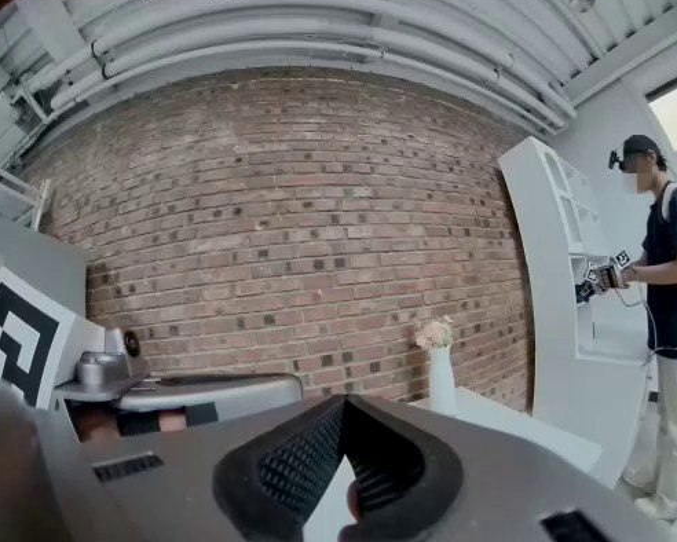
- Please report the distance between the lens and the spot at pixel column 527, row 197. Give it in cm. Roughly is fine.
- About 85 cm from the camera.
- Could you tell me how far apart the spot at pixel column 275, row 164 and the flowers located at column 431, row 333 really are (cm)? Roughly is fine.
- It's about 88 cm.
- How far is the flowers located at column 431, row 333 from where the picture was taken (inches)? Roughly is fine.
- About 24 in from the camera.
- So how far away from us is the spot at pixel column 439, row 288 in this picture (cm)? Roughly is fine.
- I'd say 83 cm.
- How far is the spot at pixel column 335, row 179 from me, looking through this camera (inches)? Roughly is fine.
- Depth: 33 in.
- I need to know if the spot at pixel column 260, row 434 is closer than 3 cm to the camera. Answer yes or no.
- No.
